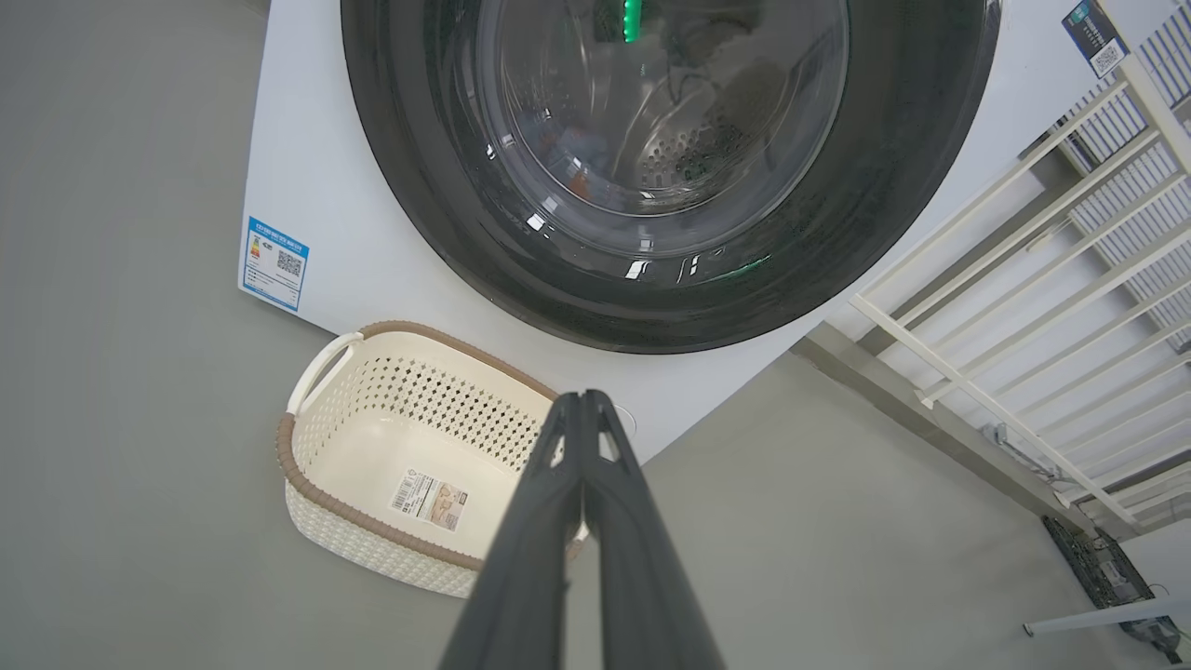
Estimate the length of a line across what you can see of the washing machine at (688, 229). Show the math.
Actual size ≈ 67.7 cm
Endpoints: (243, 229), (930, 229)
Size in pixels = 930 − 243 = 687 px
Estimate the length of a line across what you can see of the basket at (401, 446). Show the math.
Actual size ≈ 22.6 cm
Endpoints: (351, 560), (449, 337)
Size in pixels = √((449 − 351)² + (560 − 337)²) = 244 px
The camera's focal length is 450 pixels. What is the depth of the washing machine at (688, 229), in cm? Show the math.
Distance = focal length × actual size / size in pixels = 450 × 67.7 / 687 = 44.3 cm
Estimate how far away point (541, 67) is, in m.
0.38
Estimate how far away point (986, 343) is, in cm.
145.2
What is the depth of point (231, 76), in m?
0.81
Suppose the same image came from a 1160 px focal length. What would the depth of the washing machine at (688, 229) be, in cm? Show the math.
Distance = focal length × actual size / size in pixels = 1160 × 67.7 / 687 = 114.3 cm
